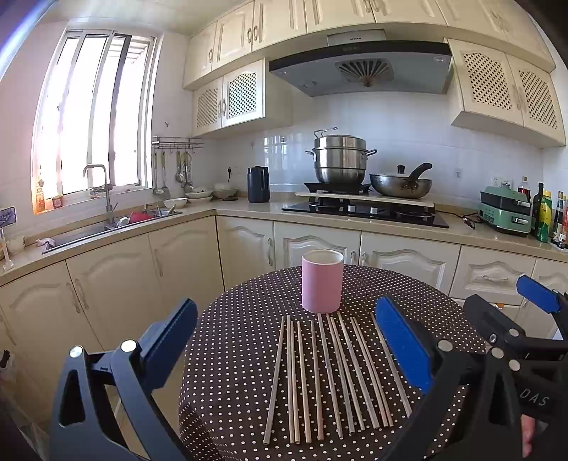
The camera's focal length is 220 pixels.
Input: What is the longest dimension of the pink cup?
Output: ~13 cm
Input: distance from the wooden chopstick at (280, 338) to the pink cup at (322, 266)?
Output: ~15 cm
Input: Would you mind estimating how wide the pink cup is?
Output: ~8 cm
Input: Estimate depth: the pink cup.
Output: ~39 cm
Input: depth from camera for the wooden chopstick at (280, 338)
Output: ~34 cm
